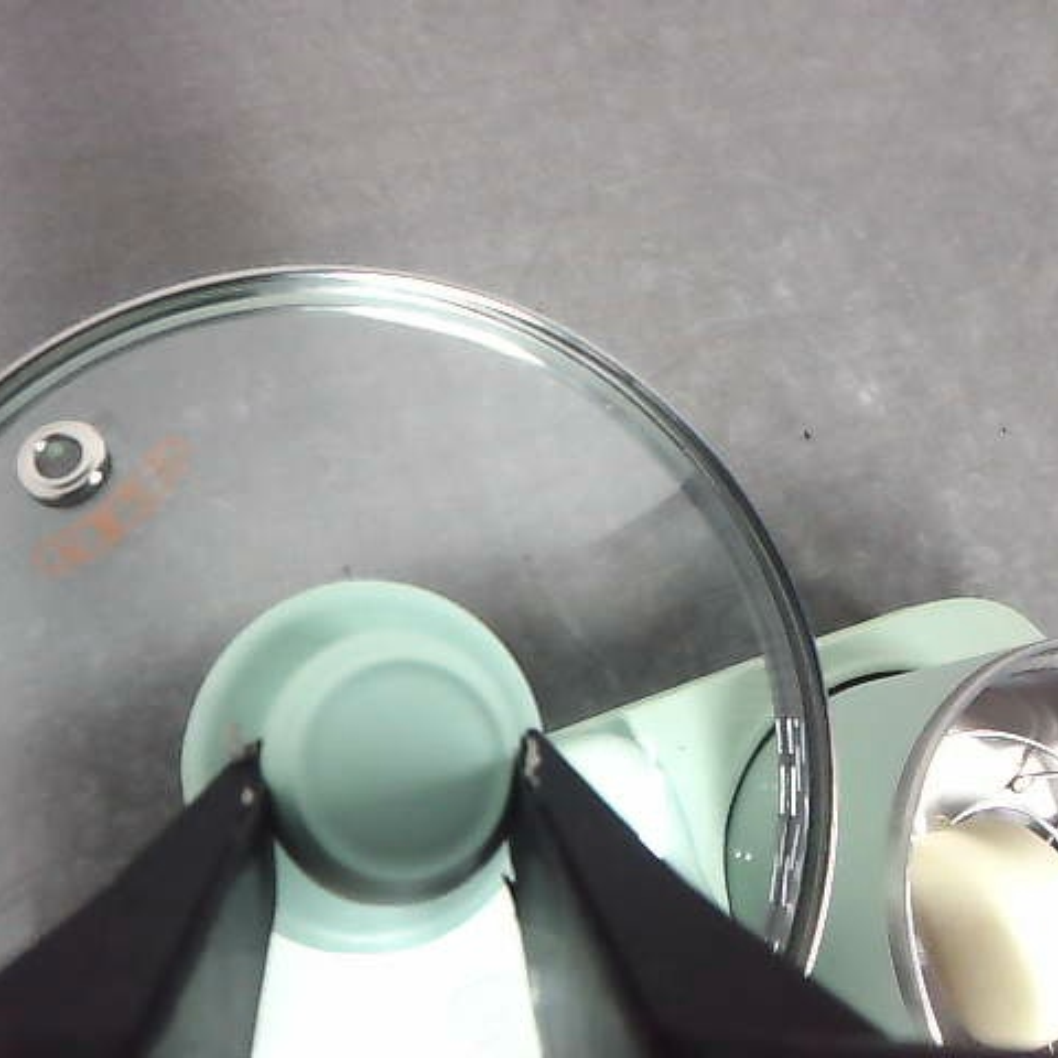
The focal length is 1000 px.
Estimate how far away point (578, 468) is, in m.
0.423
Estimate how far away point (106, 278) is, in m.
0.419
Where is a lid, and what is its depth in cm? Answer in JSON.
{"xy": [76, 594], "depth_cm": 37.7}
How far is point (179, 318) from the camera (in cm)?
15.1
